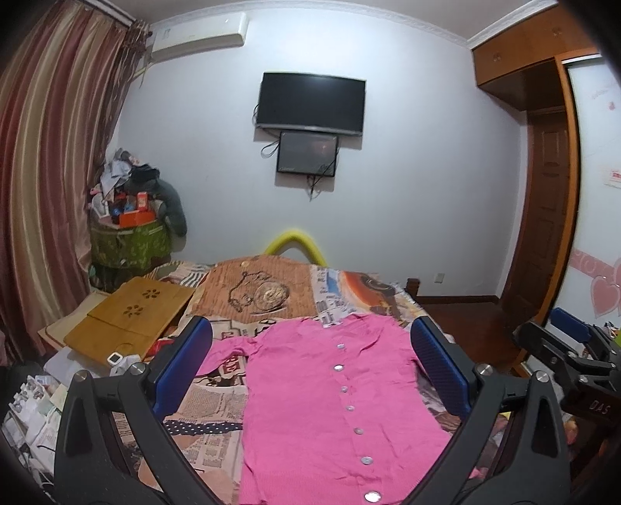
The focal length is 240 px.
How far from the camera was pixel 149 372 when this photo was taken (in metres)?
0.06

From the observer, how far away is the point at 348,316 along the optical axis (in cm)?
64.8

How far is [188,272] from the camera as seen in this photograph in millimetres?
1073

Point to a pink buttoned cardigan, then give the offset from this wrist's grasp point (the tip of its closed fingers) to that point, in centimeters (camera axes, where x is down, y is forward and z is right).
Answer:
(330, 404), offset (22.7, 21.7, 3.2)

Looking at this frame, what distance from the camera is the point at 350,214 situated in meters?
1.71

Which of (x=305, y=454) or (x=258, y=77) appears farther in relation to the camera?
(x=258, y=77)

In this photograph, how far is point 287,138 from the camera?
147.3 centimetres

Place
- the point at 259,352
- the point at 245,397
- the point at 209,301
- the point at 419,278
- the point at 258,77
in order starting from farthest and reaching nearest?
the point at 419,278 > the point at 258,77 > the point at 209,301 > the point at 259,352 > the point at 245,397

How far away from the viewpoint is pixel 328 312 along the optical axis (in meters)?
0.71

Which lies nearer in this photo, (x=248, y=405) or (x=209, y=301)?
(x=248, y=405)

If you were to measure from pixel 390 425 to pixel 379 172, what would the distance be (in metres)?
1.61

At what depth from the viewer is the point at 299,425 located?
0.961 ft

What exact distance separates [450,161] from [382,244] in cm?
90.4

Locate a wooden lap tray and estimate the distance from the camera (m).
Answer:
[132, 315], 0.625 m

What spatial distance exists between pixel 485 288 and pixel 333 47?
2.59 metres

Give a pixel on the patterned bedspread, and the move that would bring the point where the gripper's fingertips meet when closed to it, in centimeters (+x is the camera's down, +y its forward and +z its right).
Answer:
(264, 295), offset (12.5, 70.6, -16.8)

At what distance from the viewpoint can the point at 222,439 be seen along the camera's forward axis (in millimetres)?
249

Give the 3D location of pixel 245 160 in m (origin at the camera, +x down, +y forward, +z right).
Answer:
(-0.644, 1.579, -0.472)

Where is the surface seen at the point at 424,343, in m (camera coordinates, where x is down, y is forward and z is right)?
(0.043, 0.097, 0.052)

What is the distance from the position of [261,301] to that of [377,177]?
1.27 metres
